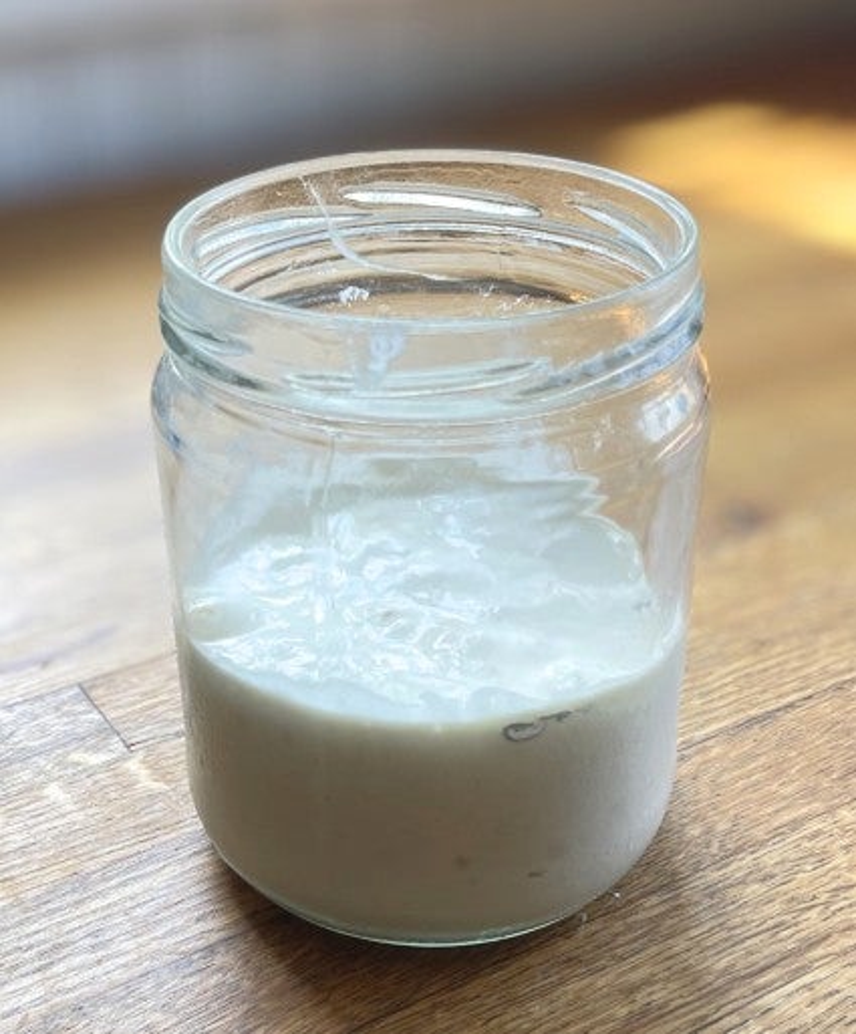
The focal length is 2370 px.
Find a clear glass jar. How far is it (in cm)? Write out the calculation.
Position in the image: (432, 533)
Edges: (432, 152), (432, 944)
Apparent span = 944 − 152 = 792 px
True span ≈ 12.2 cm
Depth = focal length × true span / apparent span = 2370 × 12.2 / 792 = 36.5 cm
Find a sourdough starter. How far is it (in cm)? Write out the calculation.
Position in the image: (432, 708)
Edges: (186, 708), (673, 708)
Apparent span = 673 − 186 = 487 px
True span ≈ 7.5 cm
Depth = focal length × true span / apparent span = 2370 × 7.5 / 487 = 36.5 cm
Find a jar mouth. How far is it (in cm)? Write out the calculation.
Position in the image: (428, 275)
Edges: (166, 283), (693, 267)
Apparent span = √((693 − 166)² + (283 − 267)²) = 527 px
True span ≈ 8.8 cm
Depth = focal length × true span / apparent span = 2370 × 8.8 / 527 = 39.6 cm
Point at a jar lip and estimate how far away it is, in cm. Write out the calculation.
Position in the image: (423, 323)
Edges: (162, 250), (693, 234)
Apparent span = √((693 − 162)² + (250 − 234)²) = 531 px
True span ≈ 8.1 cm
Depth = focal length × true span / apparent span = 2370 × 8.1 / 531 = 36.2 cm
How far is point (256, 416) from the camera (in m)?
0.357
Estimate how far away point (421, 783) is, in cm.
35.1
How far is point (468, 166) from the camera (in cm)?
40.7
